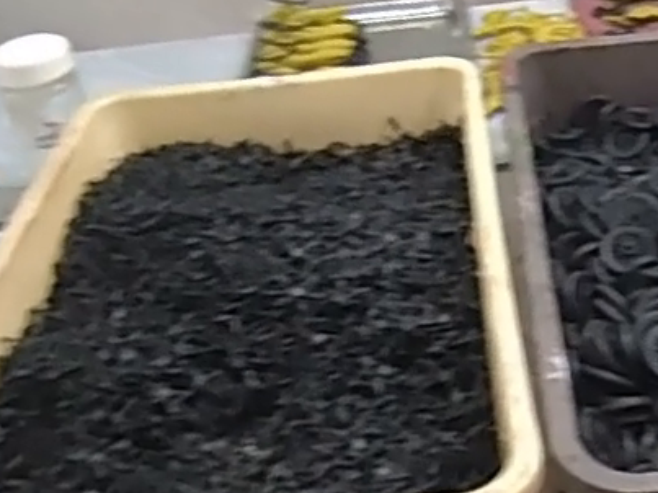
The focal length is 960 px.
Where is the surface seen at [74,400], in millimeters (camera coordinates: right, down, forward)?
(-156, 95, 627)

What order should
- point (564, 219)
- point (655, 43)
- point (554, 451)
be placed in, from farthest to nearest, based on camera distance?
point (655, 43) > point (564, 219) > point (554, 451)

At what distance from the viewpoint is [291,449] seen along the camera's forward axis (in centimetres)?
60.9

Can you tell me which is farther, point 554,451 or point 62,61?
point 62,61

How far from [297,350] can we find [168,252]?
134 millimetres

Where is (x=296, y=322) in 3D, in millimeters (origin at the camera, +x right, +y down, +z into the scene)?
(-20, 50, 656)

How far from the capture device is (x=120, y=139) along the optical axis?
0.892 m

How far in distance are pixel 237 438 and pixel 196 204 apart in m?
0.202

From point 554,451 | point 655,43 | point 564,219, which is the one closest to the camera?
point 554,451

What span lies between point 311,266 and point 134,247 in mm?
143

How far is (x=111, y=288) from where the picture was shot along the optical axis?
28.33 inches

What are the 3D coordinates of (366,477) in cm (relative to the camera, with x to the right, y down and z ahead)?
(2.4, 13.6, 57.7)

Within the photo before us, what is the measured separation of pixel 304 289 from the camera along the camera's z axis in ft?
2.185

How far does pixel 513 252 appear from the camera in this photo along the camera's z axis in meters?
0.607

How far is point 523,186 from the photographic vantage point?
0.664m

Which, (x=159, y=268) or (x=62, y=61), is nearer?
(x=159, y=268)

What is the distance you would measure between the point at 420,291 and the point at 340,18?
22.66 inches

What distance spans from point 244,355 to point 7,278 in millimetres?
180

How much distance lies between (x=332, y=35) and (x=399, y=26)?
0.099 metres

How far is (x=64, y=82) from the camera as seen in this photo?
90.6 centimetres

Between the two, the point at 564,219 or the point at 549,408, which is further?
the point at 564,219

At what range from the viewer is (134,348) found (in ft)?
2.137

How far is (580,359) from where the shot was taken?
21.83 inches
